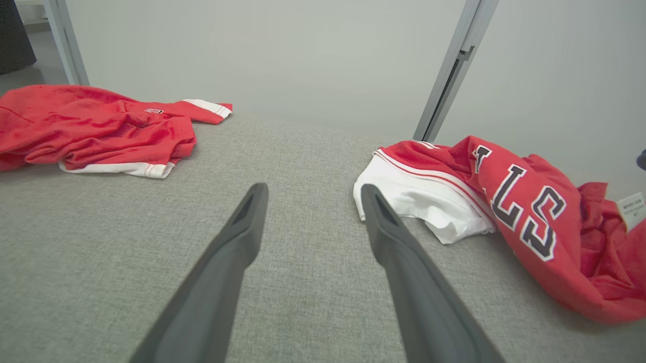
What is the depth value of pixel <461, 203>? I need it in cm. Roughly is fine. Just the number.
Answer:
23
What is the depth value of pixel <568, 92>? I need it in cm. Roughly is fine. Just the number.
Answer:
62
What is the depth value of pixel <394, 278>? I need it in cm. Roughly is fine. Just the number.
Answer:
7
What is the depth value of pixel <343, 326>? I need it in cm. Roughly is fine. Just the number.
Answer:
15
